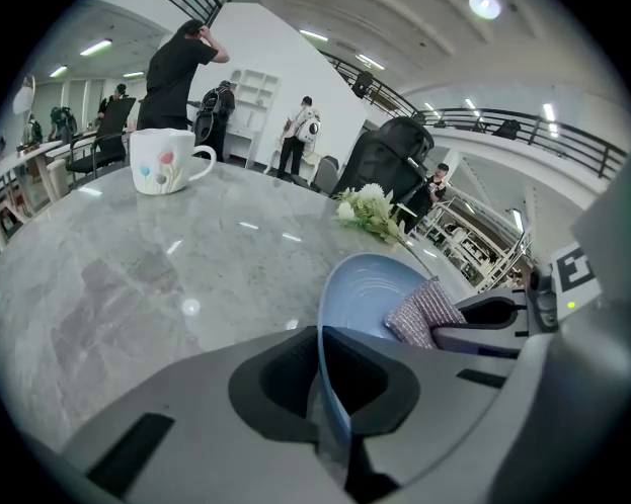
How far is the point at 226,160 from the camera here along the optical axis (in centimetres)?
256.1

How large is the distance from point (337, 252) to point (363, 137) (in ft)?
1.796

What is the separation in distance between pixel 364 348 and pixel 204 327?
108 millimetres

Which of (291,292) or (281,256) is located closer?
(291,292)

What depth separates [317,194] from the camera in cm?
43.1

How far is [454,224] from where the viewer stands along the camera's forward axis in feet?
8.467

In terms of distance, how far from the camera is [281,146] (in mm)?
2737

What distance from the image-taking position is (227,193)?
241 mm

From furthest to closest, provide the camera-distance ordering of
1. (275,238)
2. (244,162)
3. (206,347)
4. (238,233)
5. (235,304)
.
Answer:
(244,162), (275,238), (238,233), (235,304), (206,347)

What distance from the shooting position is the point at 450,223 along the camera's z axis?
264.7 cm

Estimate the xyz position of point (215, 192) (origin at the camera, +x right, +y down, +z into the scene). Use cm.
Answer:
(-17.4, -10.3, 22.8)

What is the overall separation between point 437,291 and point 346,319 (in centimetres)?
10.6

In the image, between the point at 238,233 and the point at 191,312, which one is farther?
the point at 238,233

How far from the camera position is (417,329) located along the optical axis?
0.136 metres

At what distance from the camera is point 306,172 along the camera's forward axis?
10.138 feet

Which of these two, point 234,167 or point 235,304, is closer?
point 235,304

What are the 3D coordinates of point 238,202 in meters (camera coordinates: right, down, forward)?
(-0.128, -0.082, 0.233)

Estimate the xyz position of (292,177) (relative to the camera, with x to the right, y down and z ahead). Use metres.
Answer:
(-0.148, -0.471, 0.904)

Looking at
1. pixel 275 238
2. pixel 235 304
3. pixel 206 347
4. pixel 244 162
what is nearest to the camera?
pixel 206 347

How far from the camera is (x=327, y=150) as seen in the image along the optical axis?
2947mm

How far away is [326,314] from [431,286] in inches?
4.82

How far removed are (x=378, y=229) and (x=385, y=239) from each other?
0.031 m

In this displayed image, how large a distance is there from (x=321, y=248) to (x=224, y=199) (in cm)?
17.8
